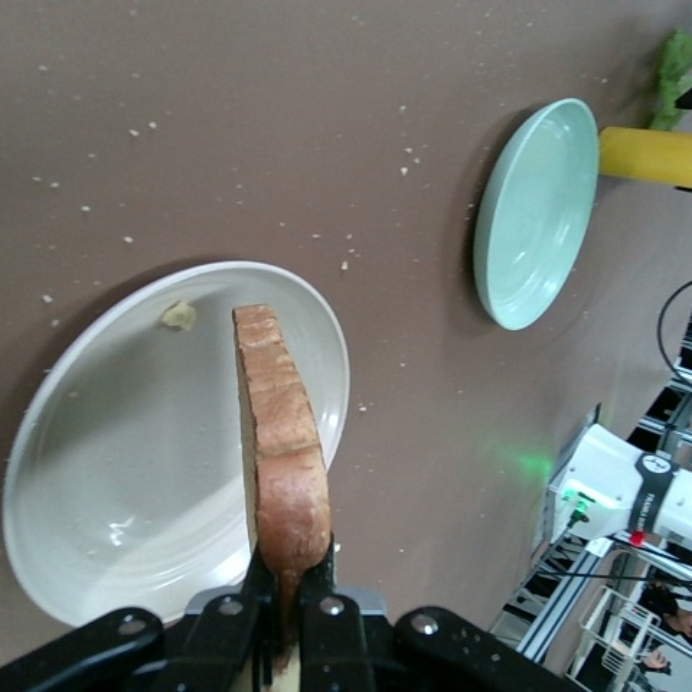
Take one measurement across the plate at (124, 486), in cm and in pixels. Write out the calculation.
Physical size: about 19.5 cm
Edges: (42, 606), (299, 277)
Size in pixels = sqrt((299 - 42)^2 + (606 - 277)^2) = 417 px
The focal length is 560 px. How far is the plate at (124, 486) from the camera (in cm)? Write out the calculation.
Depth = focal length * physical size / size in pixels = 560 * 19.5 / 417 = 26.2 cm
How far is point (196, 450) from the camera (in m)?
0.31
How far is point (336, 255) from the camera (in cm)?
34.8
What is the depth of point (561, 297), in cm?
66.4
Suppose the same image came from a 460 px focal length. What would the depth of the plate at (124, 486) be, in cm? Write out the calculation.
Depth = focal length * physical size / size in pixels = 460 * 19.5 / 417 = 21.5 cm
